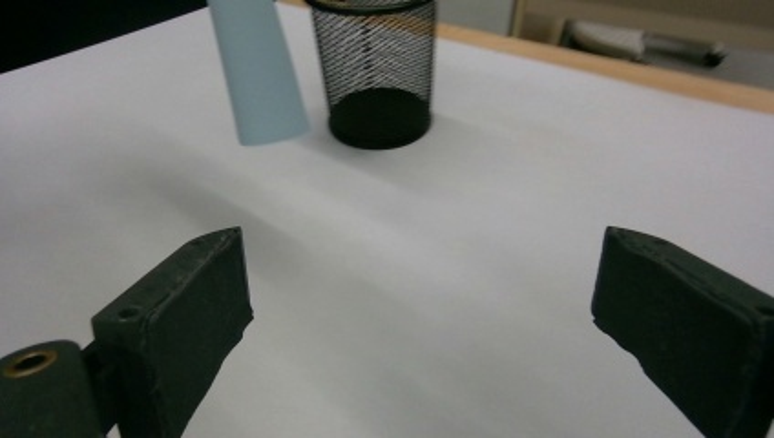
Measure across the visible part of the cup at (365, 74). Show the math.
Real size ≈ 7.3 cm
Opposite edges: (324, 74), (431, 74)
Size in the image = 431 - 324 = 107 px
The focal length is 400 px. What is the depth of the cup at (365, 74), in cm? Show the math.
Distance = focal length · real size / size in the image = 400 · 7.3 / 107 = 27.3 cm
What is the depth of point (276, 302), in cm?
20.0
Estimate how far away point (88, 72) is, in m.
0.41
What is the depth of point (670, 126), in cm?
29.5
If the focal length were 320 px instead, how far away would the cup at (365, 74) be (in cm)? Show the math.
Distance = focal length · real size / size in the image = 320 · 7.3 / 107 = 21.8 cm
